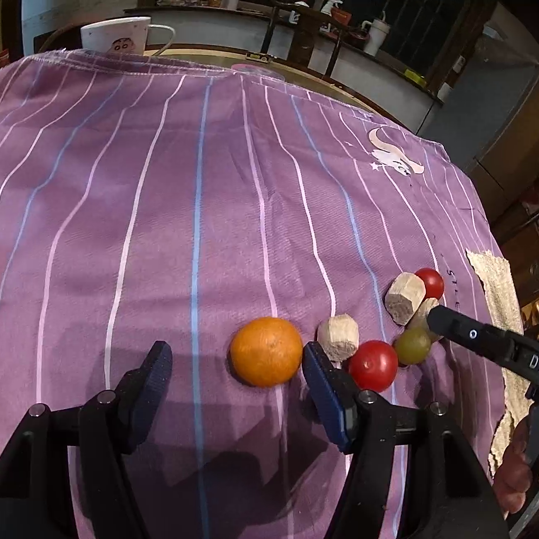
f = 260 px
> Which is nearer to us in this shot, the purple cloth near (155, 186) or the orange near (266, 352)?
the orange
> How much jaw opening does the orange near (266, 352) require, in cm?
3.4 cm
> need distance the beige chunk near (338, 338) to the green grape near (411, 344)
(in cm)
6.3 cm
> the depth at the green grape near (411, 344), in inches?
5.3 in
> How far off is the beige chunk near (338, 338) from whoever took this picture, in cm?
12.5 cm
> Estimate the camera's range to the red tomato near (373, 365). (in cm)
11.6 cm
